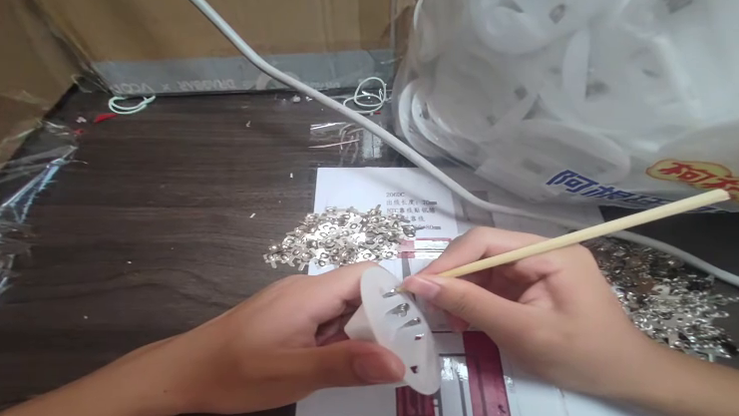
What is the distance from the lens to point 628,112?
0.13 meters

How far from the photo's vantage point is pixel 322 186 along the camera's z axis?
0.25 metres

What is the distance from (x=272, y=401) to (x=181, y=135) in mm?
280

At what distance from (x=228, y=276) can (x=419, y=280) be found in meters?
0.13

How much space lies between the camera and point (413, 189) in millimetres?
246

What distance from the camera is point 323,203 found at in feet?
0.78

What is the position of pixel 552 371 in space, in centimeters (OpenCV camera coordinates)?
(7.3, 8.5, 10.8)

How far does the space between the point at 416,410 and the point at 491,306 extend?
9.3cm

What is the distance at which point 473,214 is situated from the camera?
0.761 feet

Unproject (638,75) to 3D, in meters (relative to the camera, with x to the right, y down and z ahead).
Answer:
(0.094, -0.060, 0.124)

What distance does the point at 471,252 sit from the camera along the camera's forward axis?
5.31 inches

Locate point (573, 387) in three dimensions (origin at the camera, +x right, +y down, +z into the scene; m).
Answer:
(0.084, 0.096, 0.110)

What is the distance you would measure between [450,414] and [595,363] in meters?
0.09

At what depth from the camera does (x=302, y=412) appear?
0.14 m

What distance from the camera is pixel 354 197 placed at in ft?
0.79

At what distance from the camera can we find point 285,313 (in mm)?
119

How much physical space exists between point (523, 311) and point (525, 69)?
0.448 ft
